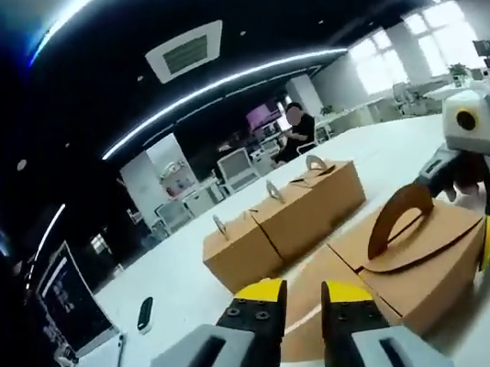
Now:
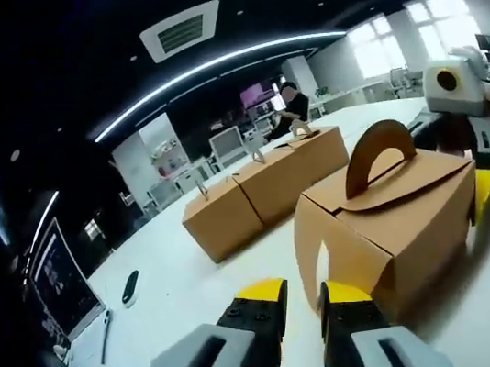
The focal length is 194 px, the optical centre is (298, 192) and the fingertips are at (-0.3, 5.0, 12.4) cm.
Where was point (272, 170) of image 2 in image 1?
[291, 209]
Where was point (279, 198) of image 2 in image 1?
[298, 236]
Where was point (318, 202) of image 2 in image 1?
[343, 257]
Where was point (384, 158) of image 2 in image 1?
[404, 217]
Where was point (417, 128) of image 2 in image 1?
[436, 168]
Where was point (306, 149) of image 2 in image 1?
[322, 185]
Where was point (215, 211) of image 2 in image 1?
[236, 251]
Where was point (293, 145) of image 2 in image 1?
[309, 182]
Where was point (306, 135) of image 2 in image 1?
[321, 170]
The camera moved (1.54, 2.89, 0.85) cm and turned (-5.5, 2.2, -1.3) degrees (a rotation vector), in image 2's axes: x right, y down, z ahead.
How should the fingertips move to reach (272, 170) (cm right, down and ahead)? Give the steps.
Same point in image 1: (291, 209)
Lens distortion: small
With the camera's turn undone = (291, 209) rotated by (5.5, -2.2, 1.3) degrees = (283, 190)
Disparity in y = 190 − 170 = 20 px
Pixels from centre = 190 − 192 = -2 px
Depth = (focal length × move down − pixels from centre × move ahead) ÷ disparity = (194 × 2.89 − (-2) × 0.85) ÷ 20 = (560.66 − (-1.7)) ÷ 20 = 562.36 ÷ 20 = 28.1 cm
Right of the camera = (x − centre x) × depth ÷ focal length = (272 − 298) × 28.1 ÷ 194 = -3.8 cm
Down from the camera = (y − centre y) × depth ÷ focal length = (170 − 192) × 28.1 ÷ 194 = -3.2 cm
Offset = (right, down, depth) − fingertips = (-3.8, -3.2, 28.1) − (-0.3, 5.0, 12.4) = (-3.5, -8.2, 15.7) cm
Would the fingertips close on that exact spot? no
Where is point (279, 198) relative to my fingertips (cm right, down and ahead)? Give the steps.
Same point in image 1: (298, 236)
Lens distortion: small
With the camera's turn undone = (298, 236) rotated by (5.5, -2.2, 1.3) degrees = (290, 217)
Disparity in y = 217 − 198 = 19 px
Pixels from centre = 217 − 192 = 25 px
Depth = (focal length × move down − pixels from centre × move ahead) ÷ disparity = (194 × 2.89 − 25 × 0.85) ÷ 19 = (560.66 − 21.25) ÷ 19 = 539.41 ÷ 19 = 28.4 cm
Right of the camera ≈ -2.9 cm
Down from the camera ≈ 1.0 cm
Offset = (right, down, depth) − fingertips = (-2.9, 1.0, 28.4) − (-0.3, 5.0, 12.4) = (-2.6, -4.0, 16.0) cm
Would the fingertips close on that exact spot? no
